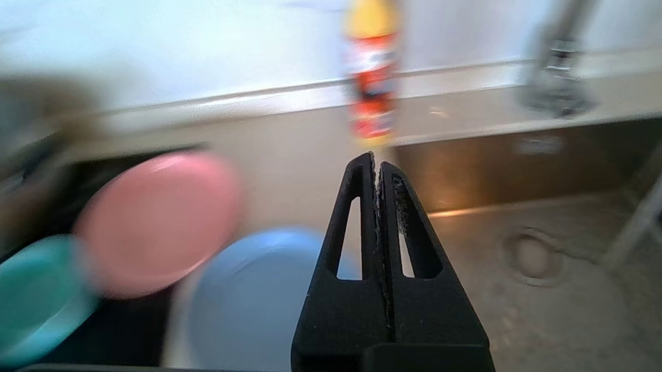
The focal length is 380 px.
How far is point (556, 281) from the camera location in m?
0.610

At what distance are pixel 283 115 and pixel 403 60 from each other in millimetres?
217

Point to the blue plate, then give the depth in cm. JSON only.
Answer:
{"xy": [249, 300], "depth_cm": 44.8}

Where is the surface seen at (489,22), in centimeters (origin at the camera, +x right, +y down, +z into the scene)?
(23.8, -24.5, 54.9)

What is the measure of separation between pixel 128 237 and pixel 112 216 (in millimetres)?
45

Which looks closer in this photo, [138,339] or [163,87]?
[138,339]

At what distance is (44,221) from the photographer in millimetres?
538

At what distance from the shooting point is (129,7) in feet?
1.640

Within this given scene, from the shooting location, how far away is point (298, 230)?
49.2cm

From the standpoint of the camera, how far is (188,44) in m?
0.545

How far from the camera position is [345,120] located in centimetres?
61.3

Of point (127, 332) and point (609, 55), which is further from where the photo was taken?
point (609, 55)

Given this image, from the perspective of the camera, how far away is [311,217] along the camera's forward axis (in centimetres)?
50.6

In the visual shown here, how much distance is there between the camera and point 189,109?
62.9 centimetres

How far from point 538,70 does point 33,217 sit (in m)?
0.777

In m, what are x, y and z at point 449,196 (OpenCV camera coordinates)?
(0.216, 0.019, 0.670)

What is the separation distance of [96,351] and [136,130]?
36.7 centimetres

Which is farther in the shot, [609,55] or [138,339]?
[609,55]
